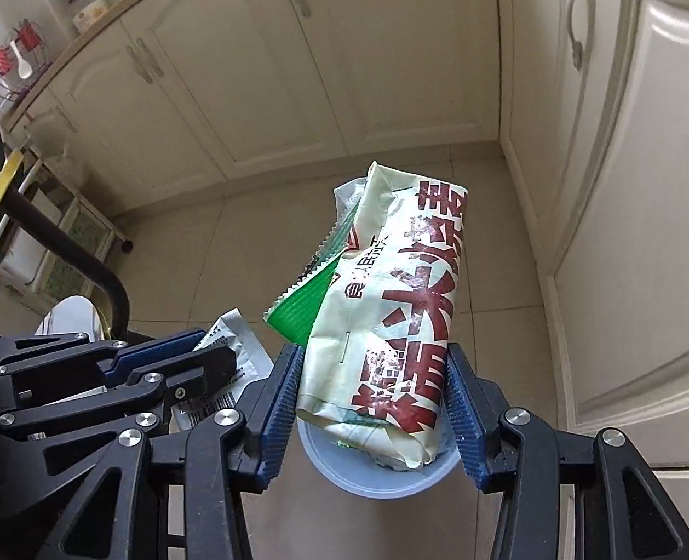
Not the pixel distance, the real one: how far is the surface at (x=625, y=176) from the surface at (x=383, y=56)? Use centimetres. approx. 58.2 centimetres
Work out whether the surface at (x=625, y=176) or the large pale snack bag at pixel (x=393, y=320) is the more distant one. the surface at (x=625, y=176)
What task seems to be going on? Putting packaging into a bin
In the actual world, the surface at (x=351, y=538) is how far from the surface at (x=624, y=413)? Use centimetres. approx. 55.3 centimetres
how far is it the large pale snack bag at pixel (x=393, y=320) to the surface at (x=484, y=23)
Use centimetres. approx. 71.9 centimetres
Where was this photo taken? It was taken in a kitchen with cream cabinets and a tiled floor.
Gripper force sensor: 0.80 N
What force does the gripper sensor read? The gripper force sensor reads 0.80 N.
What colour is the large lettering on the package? Red
